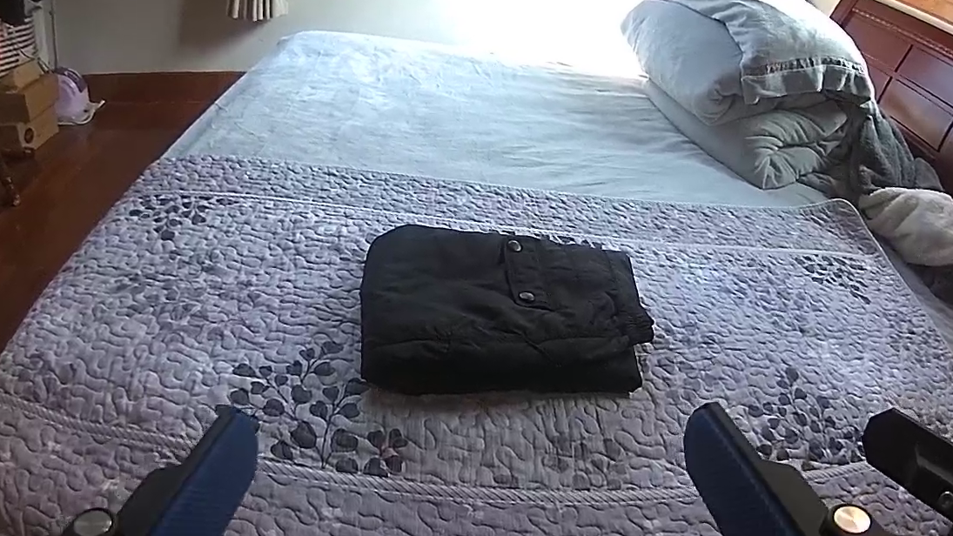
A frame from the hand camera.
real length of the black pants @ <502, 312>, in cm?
Somewhere around 34.0 cm.
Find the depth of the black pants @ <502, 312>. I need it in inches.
Close to 22.8 in.
